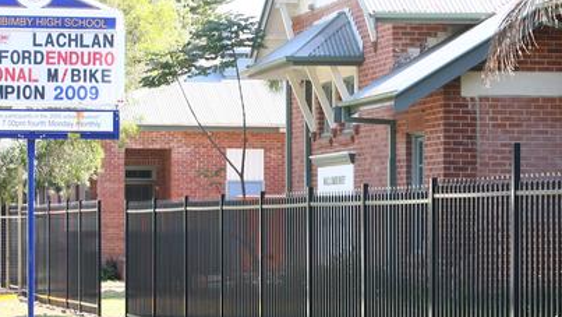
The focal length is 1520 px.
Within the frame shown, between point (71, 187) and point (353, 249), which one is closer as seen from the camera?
point (353, 249)

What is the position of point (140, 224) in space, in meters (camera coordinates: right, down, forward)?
(-2.23, 1.04, 24.11)

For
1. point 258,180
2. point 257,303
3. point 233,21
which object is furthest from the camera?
point 258,180

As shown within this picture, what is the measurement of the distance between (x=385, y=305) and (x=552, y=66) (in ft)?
21.2

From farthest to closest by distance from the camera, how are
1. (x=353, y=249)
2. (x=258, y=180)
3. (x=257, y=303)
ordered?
1. (x=258, y=180)
2. (x=257, y=303)
3. (x=353, y=249)

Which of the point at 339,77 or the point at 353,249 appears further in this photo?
the point at 339,77

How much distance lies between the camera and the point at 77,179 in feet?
126

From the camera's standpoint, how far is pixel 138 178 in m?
46.3

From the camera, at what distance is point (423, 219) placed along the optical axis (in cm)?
1454

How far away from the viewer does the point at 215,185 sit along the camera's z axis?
44.2 metres

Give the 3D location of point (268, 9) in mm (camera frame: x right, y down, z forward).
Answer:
(-239, -2863, 29150)

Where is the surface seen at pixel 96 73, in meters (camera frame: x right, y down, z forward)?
(-2.35, -1.09, 19.54)

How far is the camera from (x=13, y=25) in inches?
752

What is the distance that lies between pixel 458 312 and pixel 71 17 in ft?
24.9

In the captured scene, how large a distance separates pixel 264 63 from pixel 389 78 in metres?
4.42

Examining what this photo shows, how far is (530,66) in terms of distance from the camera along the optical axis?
20493mm

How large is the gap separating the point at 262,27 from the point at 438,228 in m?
15.9

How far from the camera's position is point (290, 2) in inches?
1129

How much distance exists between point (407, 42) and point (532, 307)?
1111 centimetres

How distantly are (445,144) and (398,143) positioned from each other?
249 cm

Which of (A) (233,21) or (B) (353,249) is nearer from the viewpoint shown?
(B) (353,249)

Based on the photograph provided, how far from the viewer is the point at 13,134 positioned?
1917 cm

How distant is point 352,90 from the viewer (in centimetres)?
2605
